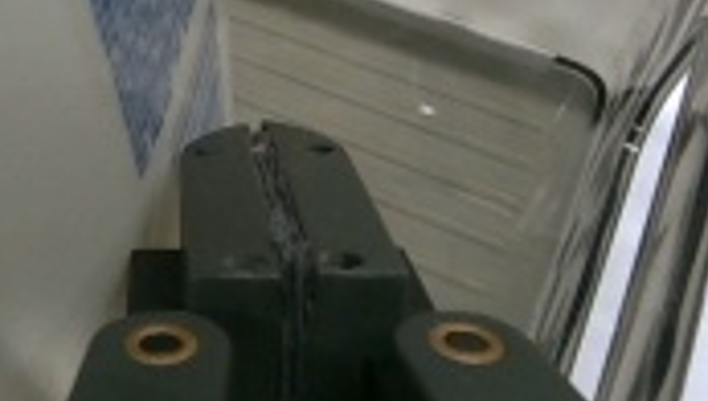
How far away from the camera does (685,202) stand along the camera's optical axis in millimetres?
108

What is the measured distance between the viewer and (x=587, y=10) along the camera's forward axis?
0.633 feet

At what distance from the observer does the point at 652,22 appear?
0.602 feet

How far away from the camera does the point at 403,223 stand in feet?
0.604

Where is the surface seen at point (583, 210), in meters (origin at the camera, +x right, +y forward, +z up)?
(0.042, 0.181, -0.002)

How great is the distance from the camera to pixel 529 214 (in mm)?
188

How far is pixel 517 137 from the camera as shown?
19.6 cm

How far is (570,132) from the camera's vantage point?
0.198m

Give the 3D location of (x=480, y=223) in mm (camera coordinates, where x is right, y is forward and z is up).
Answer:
(24, 186, -4)

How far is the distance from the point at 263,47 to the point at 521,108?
0.057 meters

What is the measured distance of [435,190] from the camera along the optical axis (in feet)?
0.618

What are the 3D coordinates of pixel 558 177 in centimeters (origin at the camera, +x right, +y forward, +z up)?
(4.0, 19.2, 0.5)

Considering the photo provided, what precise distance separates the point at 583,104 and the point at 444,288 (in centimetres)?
5.4

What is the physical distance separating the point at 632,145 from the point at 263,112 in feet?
0.239

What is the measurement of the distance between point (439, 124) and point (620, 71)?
0.125ft

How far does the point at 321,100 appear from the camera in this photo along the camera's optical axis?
0.196 metres
